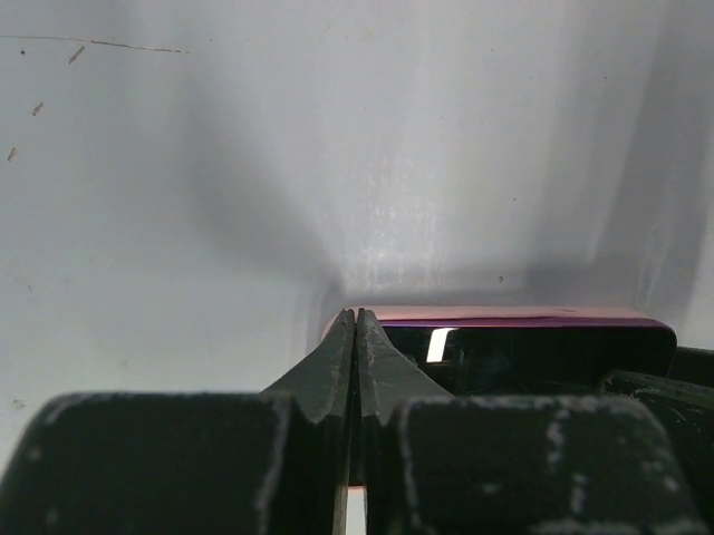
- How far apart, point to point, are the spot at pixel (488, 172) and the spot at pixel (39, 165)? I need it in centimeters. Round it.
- approx 15 centimeters
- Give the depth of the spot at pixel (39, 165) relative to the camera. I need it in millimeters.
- 128 millimeters or so.
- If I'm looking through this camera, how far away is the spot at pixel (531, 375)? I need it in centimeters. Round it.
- The camera is 17 centimeters from the spot at pixel (531, 375).
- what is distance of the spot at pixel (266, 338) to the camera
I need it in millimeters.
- The depth is 157 millimeters.
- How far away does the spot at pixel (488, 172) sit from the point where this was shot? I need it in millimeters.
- I'd estimate 161 millimeters.
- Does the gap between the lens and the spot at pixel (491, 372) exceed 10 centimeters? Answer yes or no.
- Yes.
